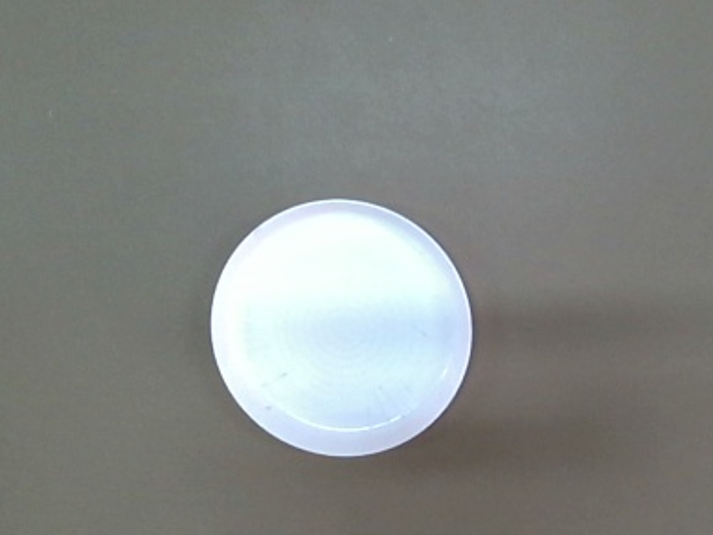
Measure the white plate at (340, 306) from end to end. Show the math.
Actual size ≈ 18.5 cm
Edge pixels: (212, 328), (471, 328)
Size in pixels = 471 - 212 = 259 px
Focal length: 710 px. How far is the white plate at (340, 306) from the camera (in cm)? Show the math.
Depth = focal length · actual size / size in pixels = 710 · 18.5 / 259 = 50.7 cm
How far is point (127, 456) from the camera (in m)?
0.544
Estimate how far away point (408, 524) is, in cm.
55.5
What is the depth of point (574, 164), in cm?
49.7
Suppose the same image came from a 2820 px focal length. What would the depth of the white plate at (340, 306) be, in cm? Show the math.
Depth = focal length · actual size / size in pixels = 2820 · 18.5 / 259 = 201.4 cm
